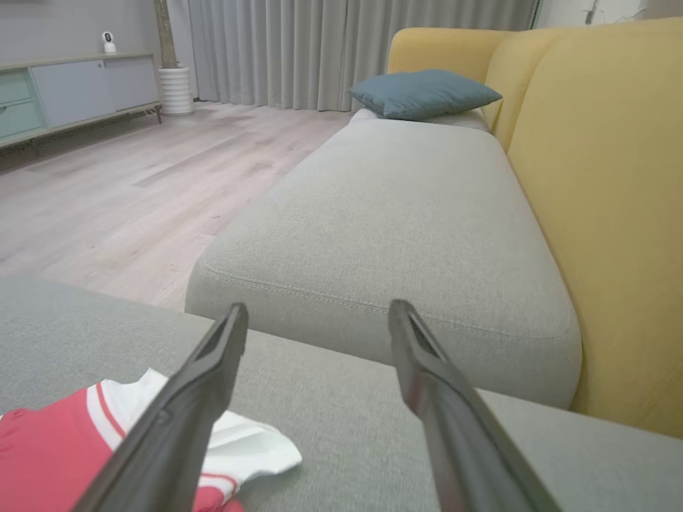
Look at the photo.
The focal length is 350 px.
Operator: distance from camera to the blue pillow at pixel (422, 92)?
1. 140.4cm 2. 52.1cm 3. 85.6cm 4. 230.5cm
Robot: 1
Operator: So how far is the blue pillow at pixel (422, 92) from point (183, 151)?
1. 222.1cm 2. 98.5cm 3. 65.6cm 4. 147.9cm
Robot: 4
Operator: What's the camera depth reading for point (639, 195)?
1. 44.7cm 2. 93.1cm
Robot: 1
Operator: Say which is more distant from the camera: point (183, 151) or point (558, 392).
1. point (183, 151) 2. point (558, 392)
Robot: 1
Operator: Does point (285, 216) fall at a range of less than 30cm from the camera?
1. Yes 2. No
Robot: 2
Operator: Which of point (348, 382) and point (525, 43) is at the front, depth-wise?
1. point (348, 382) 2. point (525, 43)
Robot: 1
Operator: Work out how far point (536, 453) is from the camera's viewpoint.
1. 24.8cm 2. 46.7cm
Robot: 1
